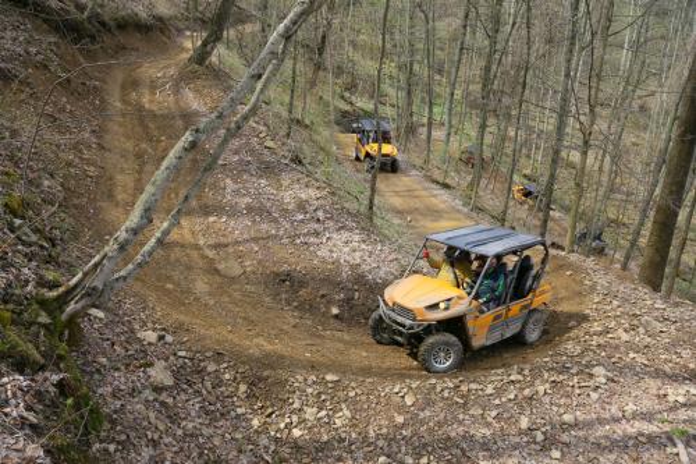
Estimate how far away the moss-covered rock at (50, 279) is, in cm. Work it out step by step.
Opposite edges: (41, 279), (62, 279)
Real size ≈ 24.6 cm
Size in the image = 62 - 41 = 21 px
Focal length ≈ 550 px
Depth = focal length * real size / size in the image = 550 * 24.6 / 21 = 644.3 cm
